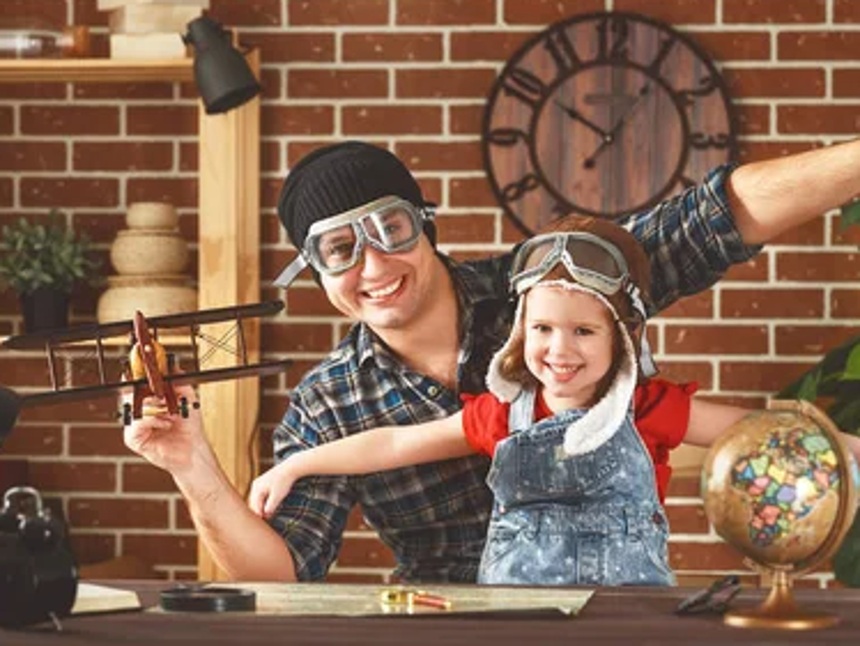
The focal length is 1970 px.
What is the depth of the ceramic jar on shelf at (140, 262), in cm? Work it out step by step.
Edges: (148, 202), (149, 316)
Physical size: about 24.6 cm
Apparent size = sqrt((149 - 148)^2 + (316 - 202)^2) = 114 px
Depth = focal length * physical size / apparent size = 1970 * 24.6 / 114 = 425.1 cm
